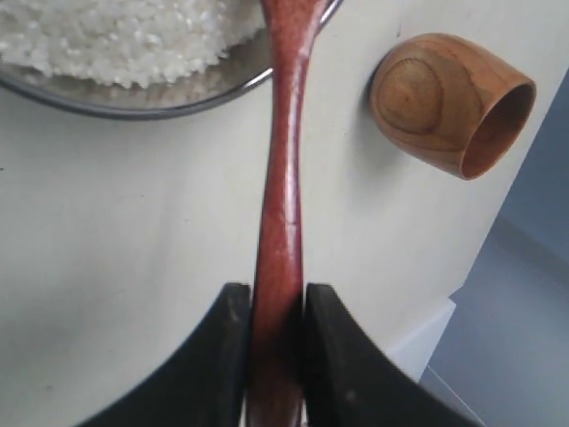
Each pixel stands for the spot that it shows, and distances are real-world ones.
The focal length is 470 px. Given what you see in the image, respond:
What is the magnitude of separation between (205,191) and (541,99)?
1.354 ft

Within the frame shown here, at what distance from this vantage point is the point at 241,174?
0.274 meters

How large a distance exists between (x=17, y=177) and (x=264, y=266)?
0.439 ft

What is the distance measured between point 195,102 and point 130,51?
0.023 meters

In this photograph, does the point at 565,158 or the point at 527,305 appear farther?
the point at 527,305

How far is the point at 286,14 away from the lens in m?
0.117

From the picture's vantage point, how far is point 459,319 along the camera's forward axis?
130.8 centimetres

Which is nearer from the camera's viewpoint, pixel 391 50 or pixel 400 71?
pixel 400 71

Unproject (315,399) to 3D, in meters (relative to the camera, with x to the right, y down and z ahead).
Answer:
(0.006, 0.037, 0.097)

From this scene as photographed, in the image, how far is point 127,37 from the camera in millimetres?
123

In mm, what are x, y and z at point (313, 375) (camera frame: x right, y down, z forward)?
(6, 33, 99)

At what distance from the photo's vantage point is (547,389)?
3.847ft

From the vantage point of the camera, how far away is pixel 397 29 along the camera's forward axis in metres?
0.284

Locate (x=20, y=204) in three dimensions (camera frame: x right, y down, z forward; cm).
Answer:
(-10.9, -0.4, 19.8)

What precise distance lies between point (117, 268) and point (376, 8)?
0.200m

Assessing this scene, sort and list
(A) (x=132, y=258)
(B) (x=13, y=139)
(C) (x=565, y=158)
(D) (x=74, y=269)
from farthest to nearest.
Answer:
(C) (x=565, y=158)
(A) (x=132, y=258)
(D) (x=74, y=269)
(B) (x=13, y=139)

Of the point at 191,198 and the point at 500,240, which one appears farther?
the point at 500,240

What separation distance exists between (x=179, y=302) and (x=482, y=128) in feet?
0.734

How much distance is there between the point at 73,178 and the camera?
8.12 inches

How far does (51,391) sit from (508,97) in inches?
12.63

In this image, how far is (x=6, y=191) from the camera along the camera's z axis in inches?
7.50

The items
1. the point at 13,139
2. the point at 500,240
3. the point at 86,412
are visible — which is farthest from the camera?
the point at 500,240

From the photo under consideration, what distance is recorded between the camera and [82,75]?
0.124 m
